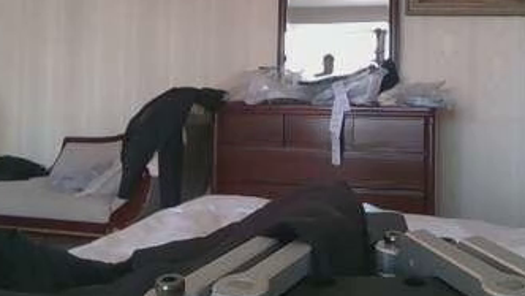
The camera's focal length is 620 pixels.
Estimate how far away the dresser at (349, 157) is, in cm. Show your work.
Real size ≈ 114.7 cm
Edge pixels: (215, 153), (435, 161)
Size in the image = √((435 - 215)² + (161 - 153)²) = 220 px
Distance from the camera = focal length × real size / size in the image = 620 × 114.7 / 220 = 323.2 cm
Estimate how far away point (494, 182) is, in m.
3.411
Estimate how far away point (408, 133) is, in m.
3.040
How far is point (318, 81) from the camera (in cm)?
322.3
